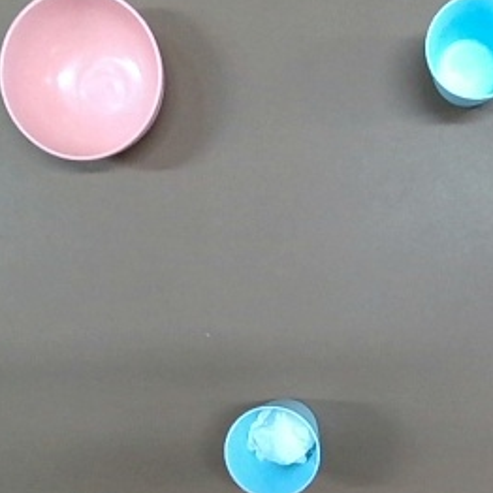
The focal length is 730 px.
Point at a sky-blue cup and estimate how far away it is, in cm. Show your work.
Position in the image: (264, 480)
Endpoints: (224, 449), (320, 449)
Size in the image = 320 - 224 = 96 px
Physical size: about 8.0 cm
Depth = focal length * physical size / size in the image = 730 * 8.0 / 96 = 60.8 cm
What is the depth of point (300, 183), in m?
0.629
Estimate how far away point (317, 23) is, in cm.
61.1
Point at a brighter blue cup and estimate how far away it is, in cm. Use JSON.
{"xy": [478, 38], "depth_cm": 58.9}
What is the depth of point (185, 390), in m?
0.661
